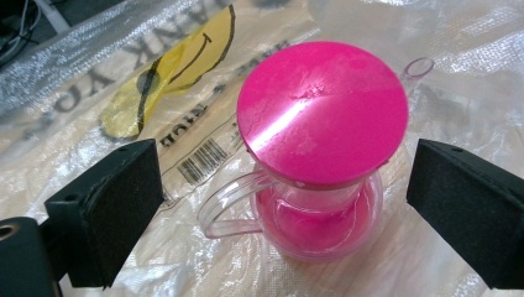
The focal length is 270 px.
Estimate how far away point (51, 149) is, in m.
0.16
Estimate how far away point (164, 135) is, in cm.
20.8
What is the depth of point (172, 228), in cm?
17.9
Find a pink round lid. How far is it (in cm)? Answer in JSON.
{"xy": [323, 107], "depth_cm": 6.8}
